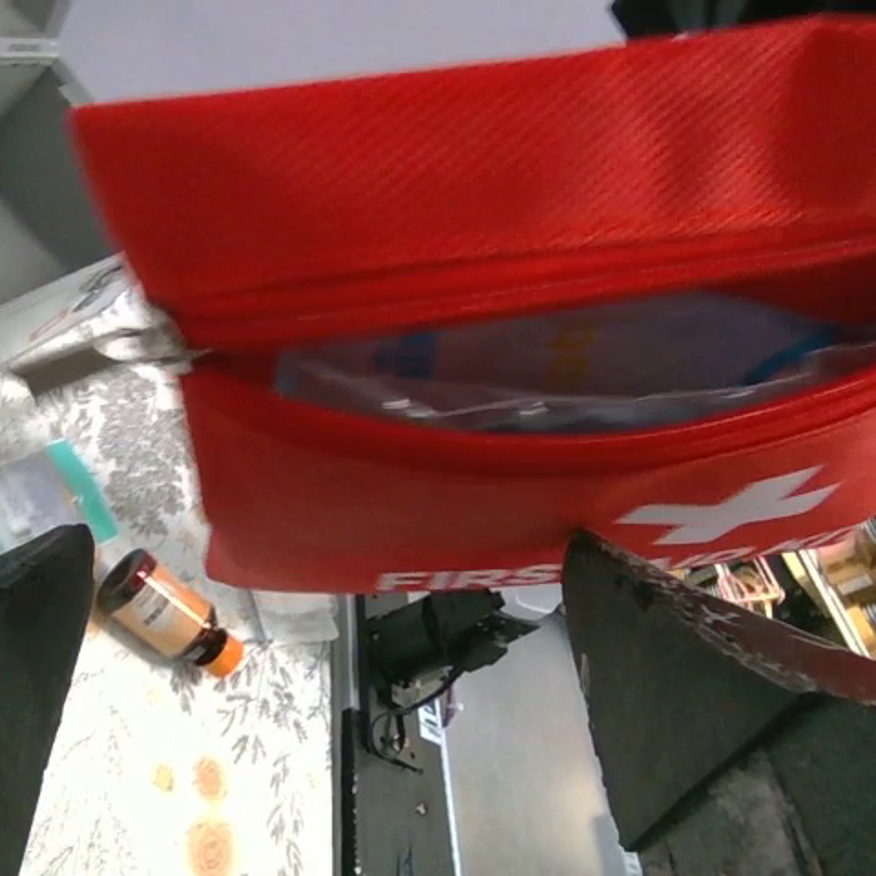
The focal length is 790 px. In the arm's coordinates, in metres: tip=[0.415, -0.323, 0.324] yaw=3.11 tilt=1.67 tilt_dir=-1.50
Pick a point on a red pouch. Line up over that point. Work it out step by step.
Red pouch: at (823, 165)
Spot straight below the gripper: (318, 545)
Offset right in the image ≈ -0.005 m, ignoring height (the point only appears right of the landing spot because of the viewpoint)
Offset up in the image ≈ 0.004 m
Image right, in the arm's axes = (cos(yaw), sin(yaw)) = (cos(3.11), sin(3.11)) = (-1.000, 0.032)
Image up, in the arm's axes = (-sin(yaw), cos(yaw)) = (-0.032, -1.000)
Move = offset right * image right + offset up * image up = -0.005 * (-1.000, 0.032) + 0.004 * (-0.032, -1.000) = (0.005, -0.004) m
New position = tip + move = (0.415, -0.323) + (0.005, -0.004) = (0.420, -0.327) m
Length of the move = sqrt(0.005^2 + (-0.004)^2) = 0.006 m
Already lined up (within 0.02 m)? 0.006 < 0.02, so yes
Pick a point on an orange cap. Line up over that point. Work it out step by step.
Orange cap: at (227, 661)
Spot straight below the gripper: (318, 545)
Offset right in the image ≈ 0.199 m, ignoring height (the point only appears left of the landing spot because of the viewpoint)
Offset up in the image ≈ 0.194 m, ignoring height (the point only appears below the landing spot because of the viewpoint)
Image right, in the arm's axes = (cos(yaw), sin(yaw)) = (cos(3.11), sin(3.11)) = (-1.000, 0.032)
Image up, in the arm's axes = (-sin(yaw), cos(yaw)) = (-0.032, -1.000)
Move = offset right * image right + offset up * image up = 0.199 * (-1.000, 0.032) + 0.194 * (-0.032, -1.000) = (-0.205, -0.188) m
New position = tip + move = (0.415, -0.323) + (-0.205, -0.188) = (0.210, -0.511) m
Length of the move = sqrt((-0.205)^2 + (-0.188)^2) = 0.278 m
Already lined up (within 0.02 m)? 0.278 >= 0.02, so no
